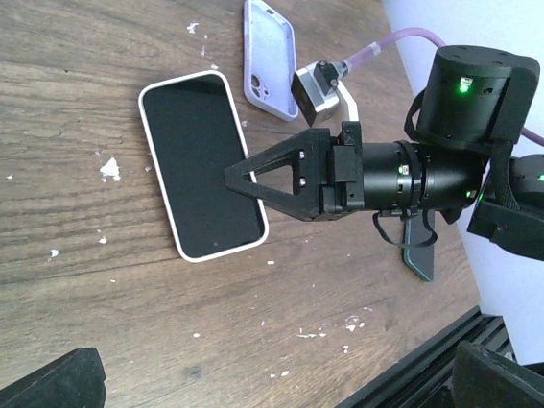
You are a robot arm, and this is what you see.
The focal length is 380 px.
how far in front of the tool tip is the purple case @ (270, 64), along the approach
The purple case: 16.7 inches.
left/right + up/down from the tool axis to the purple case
I'd say 0.3 inches left and 2.5 inches up.
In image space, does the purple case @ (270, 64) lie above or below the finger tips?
In the picture, the purple case @ (270, 64) is above the finger tips.
